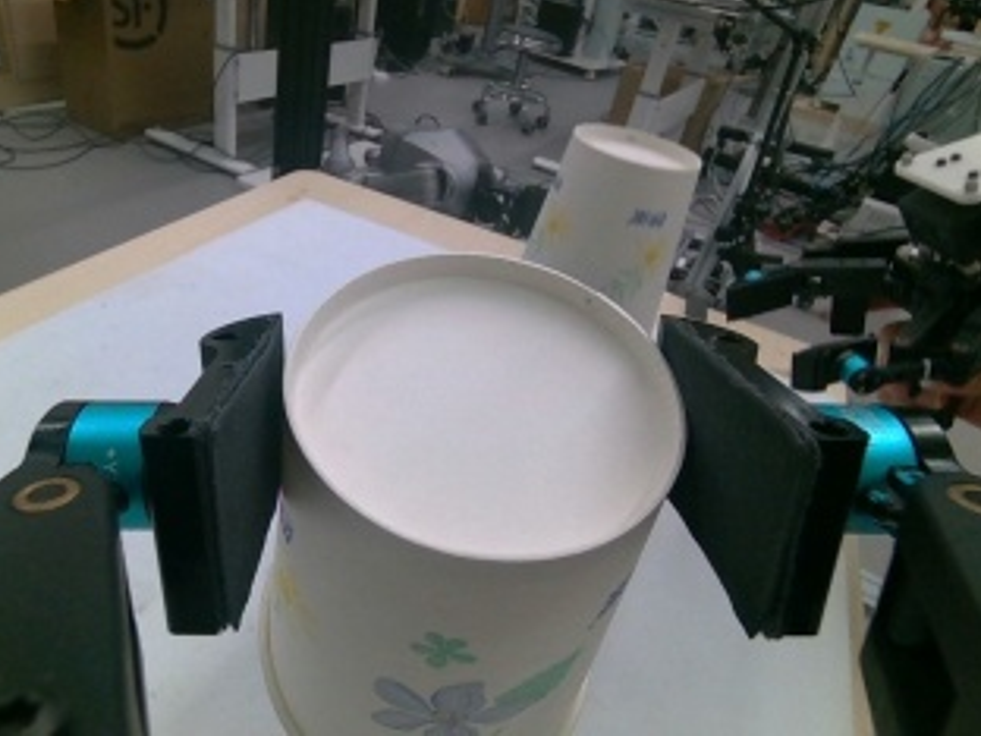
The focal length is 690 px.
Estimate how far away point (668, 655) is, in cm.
31.8
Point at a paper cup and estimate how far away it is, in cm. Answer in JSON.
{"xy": [485, 407], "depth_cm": 9.3}
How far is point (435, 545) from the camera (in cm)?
7.5
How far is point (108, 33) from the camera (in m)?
2.178
